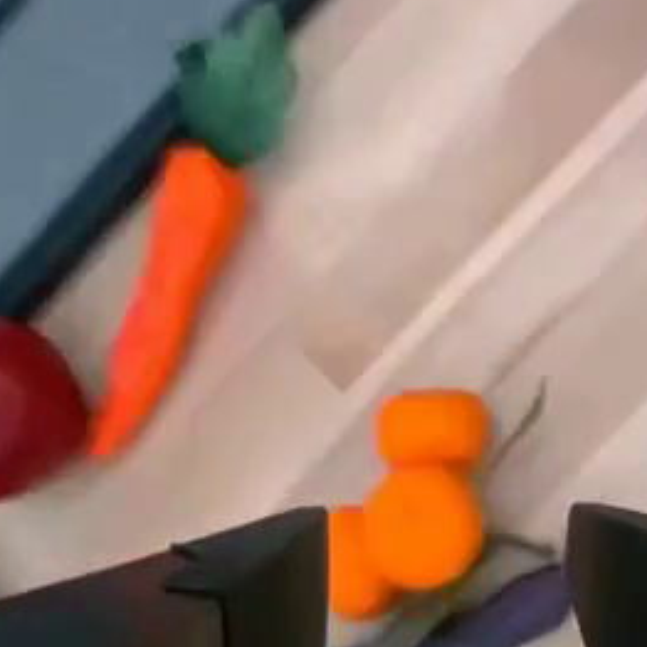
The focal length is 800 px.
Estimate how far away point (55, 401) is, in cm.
34.6
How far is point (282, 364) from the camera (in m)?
0.366
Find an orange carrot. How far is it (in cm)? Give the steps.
Pixel: (201, 186)
Opposite edges: (137, 430), (212, 156)
Apparent size = √((212 - 137)² + (430 - 156)²) = 284 px
True size ≈ 12.8 cm
Depth = focal length · true size / apparent size = 800 · 12.8 / 284 = 36.1 cm
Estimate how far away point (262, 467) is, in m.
0.358
